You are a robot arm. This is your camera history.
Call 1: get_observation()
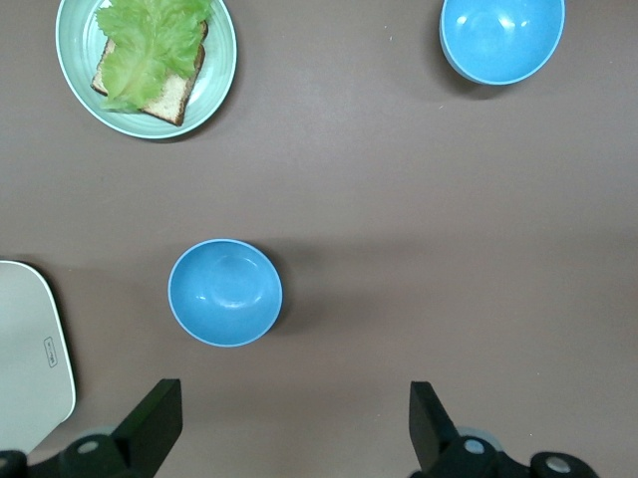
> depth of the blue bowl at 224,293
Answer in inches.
around 19.7 inches
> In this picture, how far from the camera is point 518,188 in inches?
around 19.5 inches
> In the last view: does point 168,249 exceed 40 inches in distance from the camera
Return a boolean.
false
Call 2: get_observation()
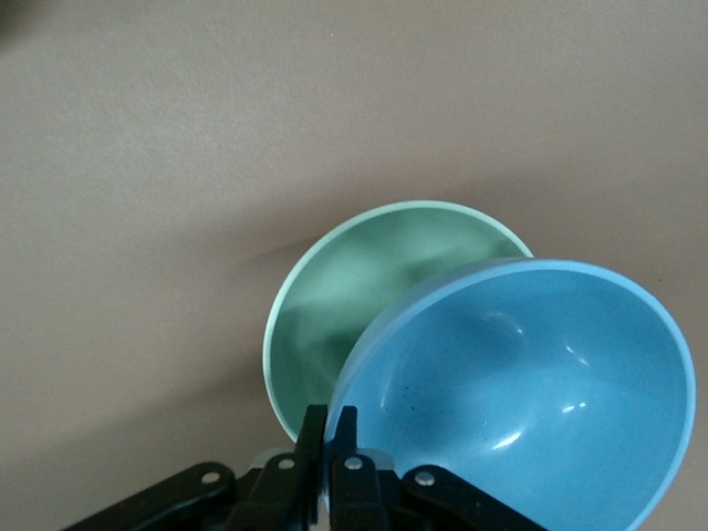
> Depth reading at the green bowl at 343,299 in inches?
around 8.5 inches
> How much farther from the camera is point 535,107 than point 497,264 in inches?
around 3.7 inches
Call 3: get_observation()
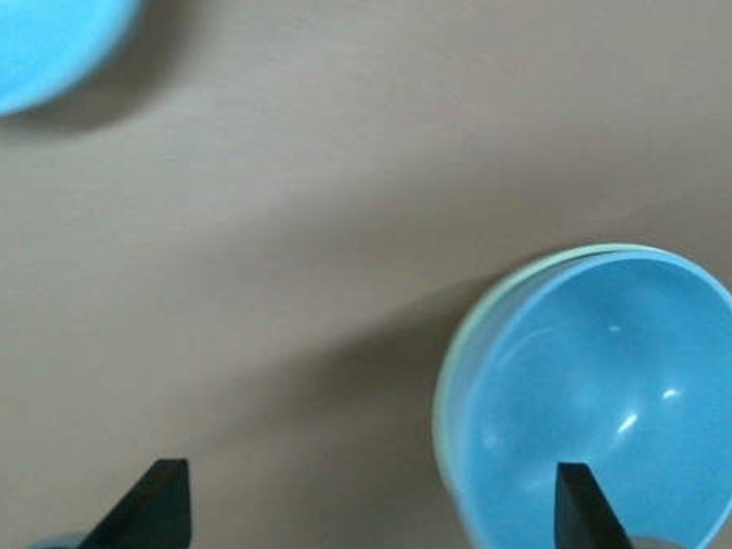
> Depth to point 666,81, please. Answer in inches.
around 10.6 inches
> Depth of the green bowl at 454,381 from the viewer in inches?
around 10.2 inches
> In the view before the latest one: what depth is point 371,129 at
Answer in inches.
around 8.5 inches
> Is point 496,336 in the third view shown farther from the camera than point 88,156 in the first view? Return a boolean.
false
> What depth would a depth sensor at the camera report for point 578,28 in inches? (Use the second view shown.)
around 8.7 inches
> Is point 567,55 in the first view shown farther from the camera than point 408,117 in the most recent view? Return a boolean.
true
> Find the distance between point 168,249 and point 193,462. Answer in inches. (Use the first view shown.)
around 12.6 inches
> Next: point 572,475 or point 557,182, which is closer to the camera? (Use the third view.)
point 572,475
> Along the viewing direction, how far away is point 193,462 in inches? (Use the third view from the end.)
around 22.1 inches
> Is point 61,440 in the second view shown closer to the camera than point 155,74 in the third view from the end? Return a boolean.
true
